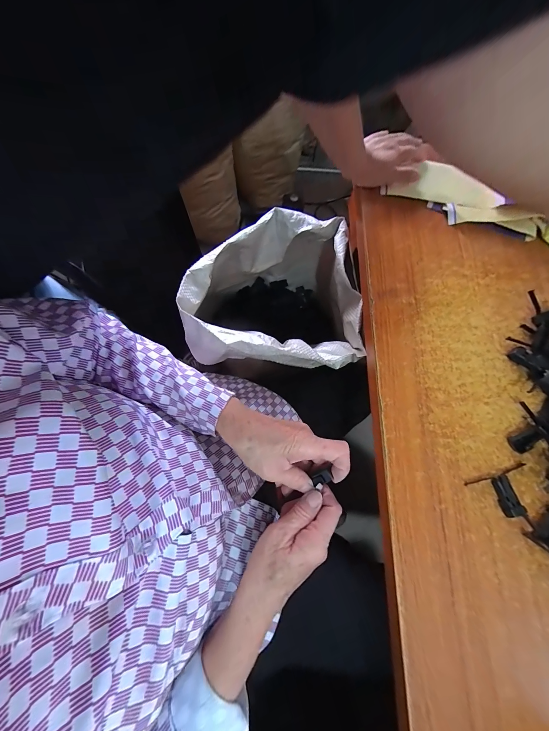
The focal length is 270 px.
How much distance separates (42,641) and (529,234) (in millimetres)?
699

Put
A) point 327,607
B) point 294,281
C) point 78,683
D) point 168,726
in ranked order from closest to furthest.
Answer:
point 78,683, point 168,726, point 327,607, point 294,281

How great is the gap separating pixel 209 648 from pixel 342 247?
1.899 feet

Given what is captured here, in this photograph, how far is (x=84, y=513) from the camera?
0.544ft

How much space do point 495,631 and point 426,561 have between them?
9.5 cm

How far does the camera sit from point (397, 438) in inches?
13.58

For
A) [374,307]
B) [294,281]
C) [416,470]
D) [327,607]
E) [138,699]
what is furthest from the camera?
[294,281]

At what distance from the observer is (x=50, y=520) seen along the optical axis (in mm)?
158

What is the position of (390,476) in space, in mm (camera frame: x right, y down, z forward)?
(145, 139, 334)

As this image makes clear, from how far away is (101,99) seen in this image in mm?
113

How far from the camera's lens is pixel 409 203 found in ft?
1.459

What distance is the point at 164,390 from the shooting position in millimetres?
290

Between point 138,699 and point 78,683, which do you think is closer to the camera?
point 78,683

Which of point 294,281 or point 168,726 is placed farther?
point 294,281

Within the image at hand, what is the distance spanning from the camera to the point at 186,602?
0.225 meters

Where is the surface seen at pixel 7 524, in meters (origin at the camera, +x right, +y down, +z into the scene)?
(-0.142, 0.085, 0.141)

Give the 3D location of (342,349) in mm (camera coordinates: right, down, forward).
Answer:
(124, -29, 482)

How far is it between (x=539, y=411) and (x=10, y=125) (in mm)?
579

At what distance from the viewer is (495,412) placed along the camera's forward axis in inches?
14.14

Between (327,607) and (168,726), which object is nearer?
(168,726)

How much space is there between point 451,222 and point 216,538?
1.831 feet

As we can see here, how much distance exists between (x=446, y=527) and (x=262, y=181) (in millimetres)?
1101

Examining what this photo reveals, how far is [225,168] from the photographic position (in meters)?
0.816
